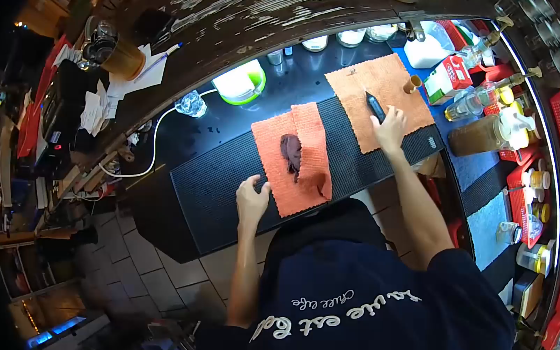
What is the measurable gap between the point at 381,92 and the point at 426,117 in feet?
0.588

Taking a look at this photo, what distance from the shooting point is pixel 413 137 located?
60.0 cm

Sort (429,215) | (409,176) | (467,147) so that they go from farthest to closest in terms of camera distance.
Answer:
(467,147) > (409,176) > (429,215)

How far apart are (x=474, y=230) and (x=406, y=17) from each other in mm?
771

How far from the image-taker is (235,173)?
0.654 m

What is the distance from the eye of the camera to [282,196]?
2.080 ft

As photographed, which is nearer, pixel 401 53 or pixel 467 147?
pixel 467 147

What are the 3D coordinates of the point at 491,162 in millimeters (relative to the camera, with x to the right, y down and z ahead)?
(836, -47, 543)

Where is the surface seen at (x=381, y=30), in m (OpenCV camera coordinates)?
(0.335, -0.509, 0.561)

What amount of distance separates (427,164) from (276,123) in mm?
669

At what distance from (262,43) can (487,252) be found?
1066 millimetres

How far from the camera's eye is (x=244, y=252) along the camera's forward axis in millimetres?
437

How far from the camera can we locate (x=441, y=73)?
1.509 ft

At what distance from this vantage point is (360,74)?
2.006ft

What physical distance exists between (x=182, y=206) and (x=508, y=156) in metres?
1.259

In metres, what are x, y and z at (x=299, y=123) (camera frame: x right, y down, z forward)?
(0.056, -0.153, 0.627)

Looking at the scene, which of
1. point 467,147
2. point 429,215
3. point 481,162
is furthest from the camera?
point 481,162

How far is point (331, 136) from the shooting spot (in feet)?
2.026

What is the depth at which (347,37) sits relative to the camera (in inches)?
23.19

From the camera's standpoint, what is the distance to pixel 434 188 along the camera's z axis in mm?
922

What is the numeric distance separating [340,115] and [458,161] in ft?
1.527

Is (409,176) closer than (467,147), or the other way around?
(409,176)

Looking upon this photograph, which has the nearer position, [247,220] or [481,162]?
[247,220]
